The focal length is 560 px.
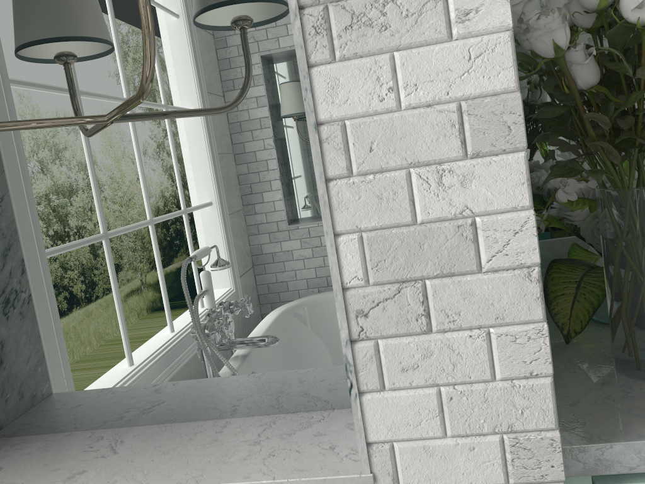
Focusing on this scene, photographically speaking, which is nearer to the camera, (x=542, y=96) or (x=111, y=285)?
(x=111, y=285)

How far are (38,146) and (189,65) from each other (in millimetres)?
287

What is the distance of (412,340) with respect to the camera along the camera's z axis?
2.21ft

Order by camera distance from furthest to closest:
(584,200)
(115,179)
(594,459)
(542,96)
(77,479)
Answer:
(542,96), (584,200), (115,179), (77,479), (594,459)

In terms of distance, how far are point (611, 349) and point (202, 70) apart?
2.83 ft

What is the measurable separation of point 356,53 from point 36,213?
61 cm

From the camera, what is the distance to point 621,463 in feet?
2.39

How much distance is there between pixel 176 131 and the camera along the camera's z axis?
87 cm

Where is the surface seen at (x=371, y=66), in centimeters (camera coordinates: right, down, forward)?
(6, -17, 64)

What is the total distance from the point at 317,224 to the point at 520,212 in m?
0.32

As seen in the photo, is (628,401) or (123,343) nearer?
(628,401)

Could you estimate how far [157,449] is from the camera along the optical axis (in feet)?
2.80

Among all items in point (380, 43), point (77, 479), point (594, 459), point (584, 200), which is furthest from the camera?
point (584, 200)

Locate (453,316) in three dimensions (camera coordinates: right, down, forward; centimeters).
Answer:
(16, 12, 66)

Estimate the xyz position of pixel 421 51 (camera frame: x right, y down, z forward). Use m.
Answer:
(0.11, -0.19, 0.63)

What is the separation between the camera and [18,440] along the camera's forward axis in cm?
96

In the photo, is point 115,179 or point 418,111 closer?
point 418,111

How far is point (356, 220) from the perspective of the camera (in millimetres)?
665

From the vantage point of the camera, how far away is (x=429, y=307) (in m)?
0.67

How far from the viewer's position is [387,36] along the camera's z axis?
0.63 m

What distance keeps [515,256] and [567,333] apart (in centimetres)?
49

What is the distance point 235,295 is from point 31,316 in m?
0.36

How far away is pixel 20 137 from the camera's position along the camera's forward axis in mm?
909
